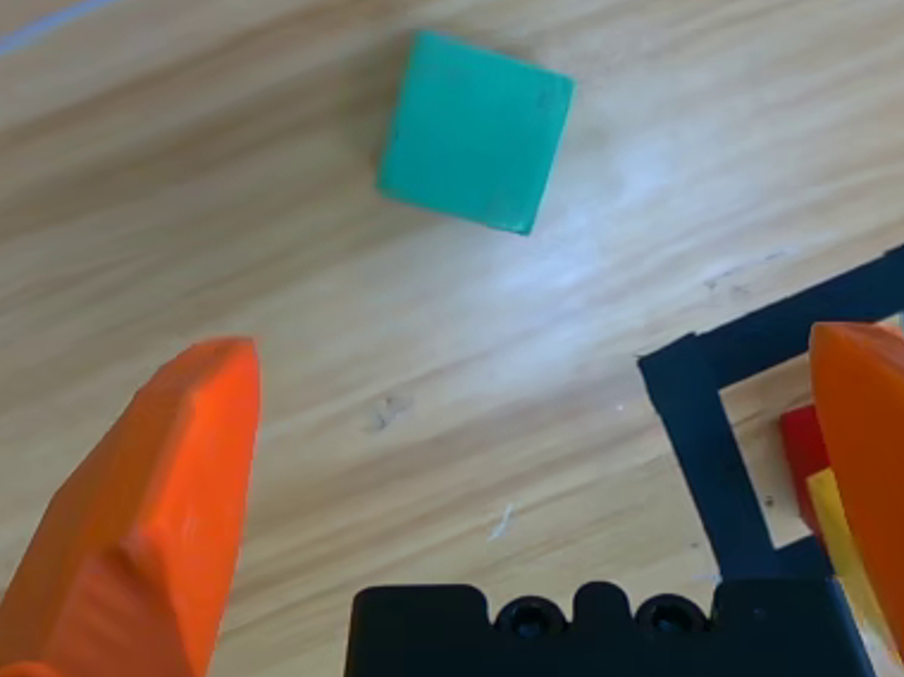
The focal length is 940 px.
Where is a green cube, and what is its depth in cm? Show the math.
Position in the image: (475, 127)
Endpoints: (392, 109), (553, 160)
Apparent size = √((553 − 392)² + (160 − 109)²) = 169 px
True size ≈ 4.1 cm
Depth = focal length × true size ÷ apparent size = 940 × 4.1 ÷ 169 = 22.8 cm
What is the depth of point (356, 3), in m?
0.253
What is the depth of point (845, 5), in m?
0.263
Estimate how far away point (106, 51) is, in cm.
25.1
